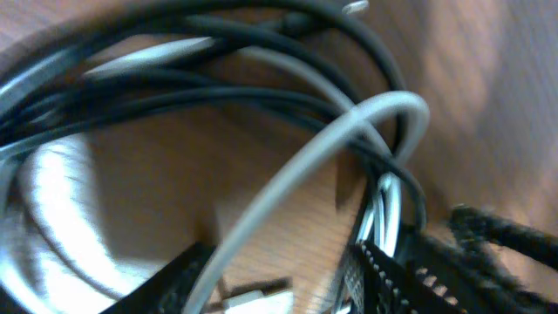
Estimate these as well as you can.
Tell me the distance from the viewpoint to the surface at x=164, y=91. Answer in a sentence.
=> I'd estimate 3.0 inches.
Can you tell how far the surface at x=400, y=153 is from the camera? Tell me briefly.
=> 4.4 inches or so.
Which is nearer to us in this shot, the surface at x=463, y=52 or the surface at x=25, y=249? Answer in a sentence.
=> The surface at x=25, y=249 sits closer.
